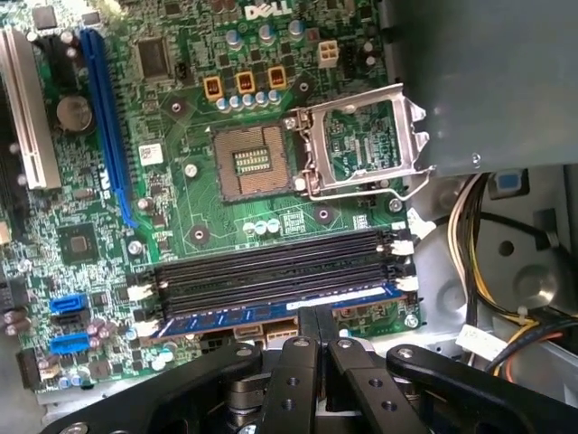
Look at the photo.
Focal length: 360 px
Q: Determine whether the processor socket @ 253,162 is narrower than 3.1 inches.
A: Yes
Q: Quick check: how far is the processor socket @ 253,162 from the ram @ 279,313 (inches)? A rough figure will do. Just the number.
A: 3
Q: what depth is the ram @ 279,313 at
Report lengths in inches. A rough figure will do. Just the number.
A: 8
